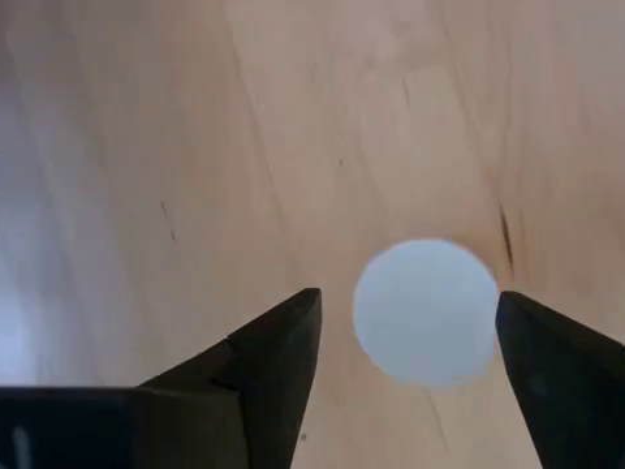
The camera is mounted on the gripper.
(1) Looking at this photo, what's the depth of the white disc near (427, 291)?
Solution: approx. 11.7 centimetres
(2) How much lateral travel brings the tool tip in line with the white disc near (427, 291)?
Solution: 0.5 centimetres to the right
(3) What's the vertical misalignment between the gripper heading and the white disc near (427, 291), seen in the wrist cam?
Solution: 0.2 centimetres up
